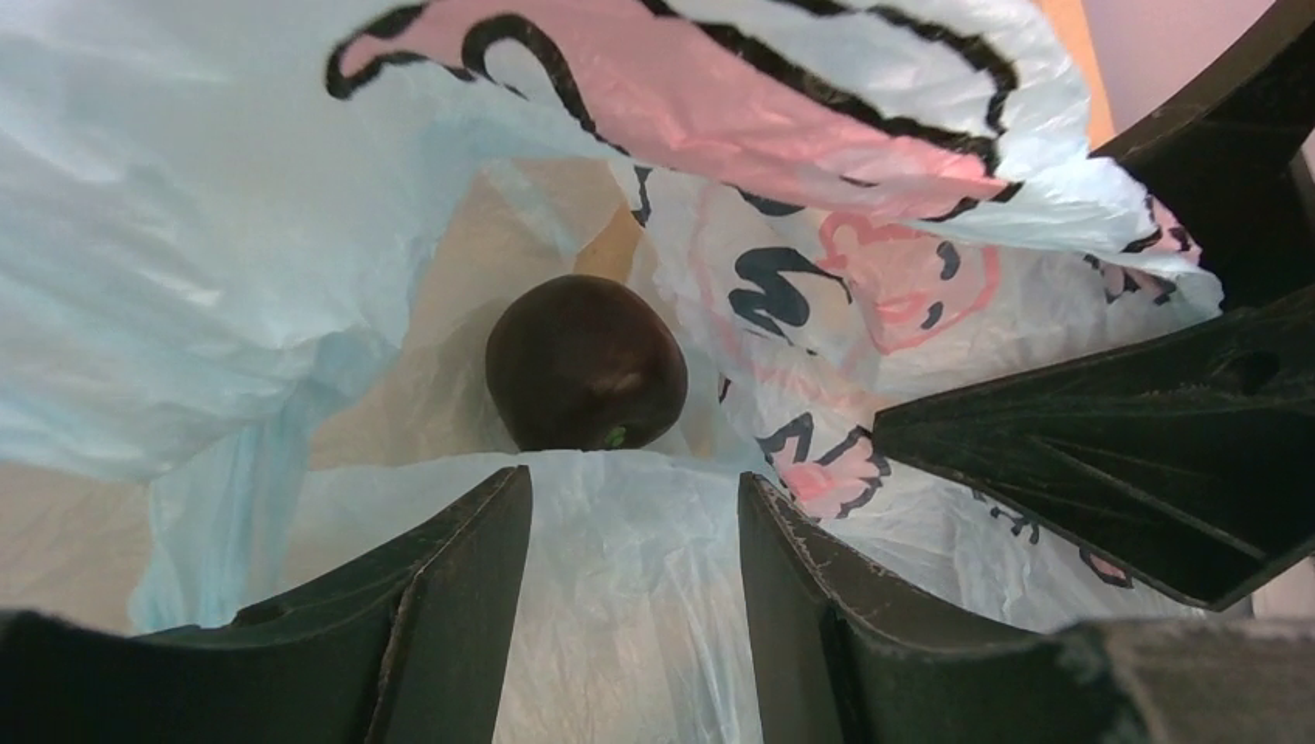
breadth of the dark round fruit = 6.6 cm
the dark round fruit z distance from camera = 20.8 cm
